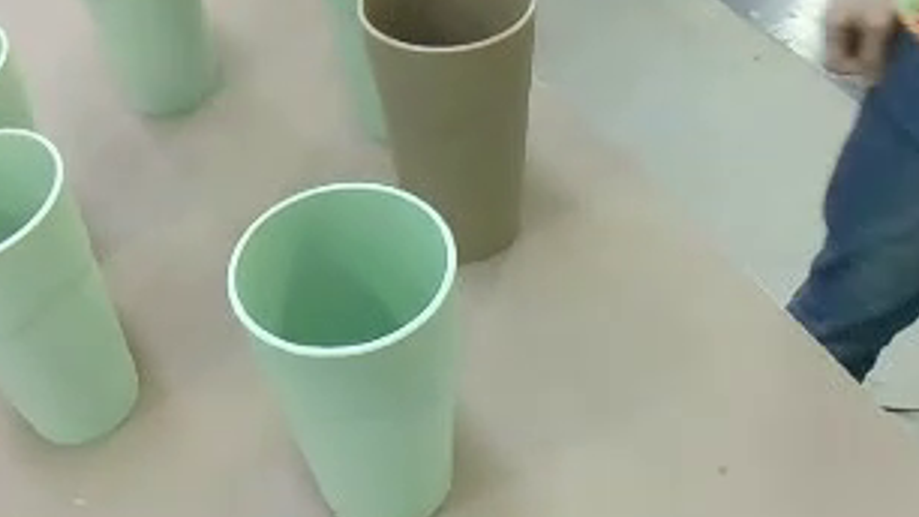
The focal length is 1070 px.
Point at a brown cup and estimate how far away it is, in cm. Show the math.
Position in the image: (451, 97)
Endpoints: (382, 105), (527, 105)
Size in pixels = 527 - 382 = 145 px
Actual size ≈ 7.2 cm
Distance = focal length * actual size / size in pixels = 1070 * 7.2 / 145 = 53.1 cm
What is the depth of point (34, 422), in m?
0.56
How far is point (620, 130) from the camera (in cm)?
199.8
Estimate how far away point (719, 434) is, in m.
0.53
